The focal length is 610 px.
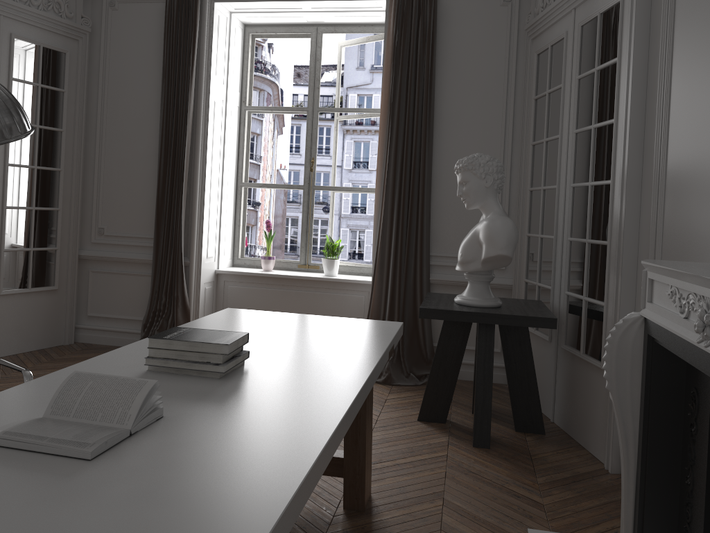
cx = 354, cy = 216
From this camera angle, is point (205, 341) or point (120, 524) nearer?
point (120, 524)

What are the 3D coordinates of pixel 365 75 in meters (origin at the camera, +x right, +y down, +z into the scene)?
(0.15, -1.97, 8.60)

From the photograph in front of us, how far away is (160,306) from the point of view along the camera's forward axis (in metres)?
5.19

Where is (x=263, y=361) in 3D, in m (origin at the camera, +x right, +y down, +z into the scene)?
(-0.31, 0.49, 2.06)

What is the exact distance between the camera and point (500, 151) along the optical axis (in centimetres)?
480

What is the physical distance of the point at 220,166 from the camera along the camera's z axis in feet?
18.2

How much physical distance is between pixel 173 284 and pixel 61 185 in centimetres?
128

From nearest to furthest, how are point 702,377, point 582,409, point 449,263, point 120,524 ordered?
point 120,524 → point 702,377 → point 582,409 → point 449,263

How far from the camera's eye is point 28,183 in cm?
494

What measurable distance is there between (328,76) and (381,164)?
4149 millimetres

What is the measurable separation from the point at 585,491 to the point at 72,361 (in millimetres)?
3798

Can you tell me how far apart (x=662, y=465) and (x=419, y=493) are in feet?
3.56

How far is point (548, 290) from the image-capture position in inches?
161

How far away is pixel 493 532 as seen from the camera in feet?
8.16

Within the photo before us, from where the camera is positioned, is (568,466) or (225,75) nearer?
(568,466)

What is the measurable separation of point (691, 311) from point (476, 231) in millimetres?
1777

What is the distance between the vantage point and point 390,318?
4.82 m

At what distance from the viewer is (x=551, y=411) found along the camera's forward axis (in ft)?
12.8

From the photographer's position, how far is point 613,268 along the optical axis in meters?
3.26

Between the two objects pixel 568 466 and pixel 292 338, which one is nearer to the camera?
pixel 292 338

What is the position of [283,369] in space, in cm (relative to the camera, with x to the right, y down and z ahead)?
(-23, 49, 198)

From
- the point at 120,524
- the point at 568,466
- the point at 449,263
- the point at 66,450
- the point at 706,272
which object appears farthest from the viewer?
the point at 449,263

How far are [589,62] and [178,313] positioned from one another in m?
3.65
